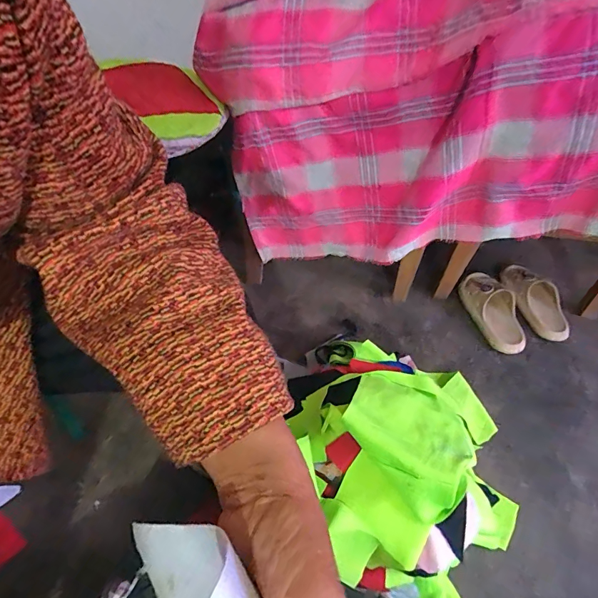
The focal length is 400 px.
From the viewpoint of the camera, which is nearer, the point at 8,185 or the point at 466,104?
the point at 8,185

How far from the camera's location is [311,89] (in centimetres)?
61.0

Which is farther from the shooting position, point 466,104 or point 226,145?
point 226,145

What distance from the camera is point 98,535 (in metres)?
0.599

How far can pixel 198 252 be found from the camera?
27.2cm

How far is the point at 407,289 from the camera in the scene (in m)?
0.905

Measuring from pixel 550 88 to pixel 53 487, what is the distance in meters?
0.969

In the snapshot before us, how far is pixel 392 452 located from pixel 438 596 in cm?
22.9

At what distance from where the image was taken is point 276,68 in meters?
0.603

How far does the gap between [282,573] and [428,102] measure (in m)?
0.646

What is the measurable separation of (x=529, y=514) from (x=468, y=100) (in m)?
0.660

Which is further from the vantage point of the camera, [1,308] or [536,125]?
[536,125]

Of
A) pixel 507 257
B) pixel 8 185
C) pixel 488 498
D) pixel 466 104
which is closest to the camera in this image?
pixel 8 185

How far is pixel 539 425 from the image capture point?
29.22 inches

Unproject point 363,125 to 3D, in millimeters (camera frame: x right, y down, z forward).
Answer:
(105, -282, 650)

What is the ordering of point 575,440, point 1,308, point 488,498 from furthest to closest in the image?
1. point 575,440
2. point 488,498
3. point 1,308

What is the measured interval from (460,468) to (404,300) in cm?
48.1

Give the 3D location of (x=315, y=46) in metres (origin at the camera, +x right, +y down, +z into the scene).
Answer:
(0.024, -0.376, 0.596)

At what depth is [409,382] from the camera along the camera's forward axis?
592 mm

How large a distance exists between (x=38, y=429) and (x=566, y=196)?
747mm

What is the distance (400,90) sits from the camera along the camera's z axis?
592 millimetres

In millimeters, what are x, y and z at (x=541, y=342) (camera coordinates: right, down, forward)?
(541, 96, 891)

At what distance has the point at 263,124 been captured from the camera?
66.0 cm
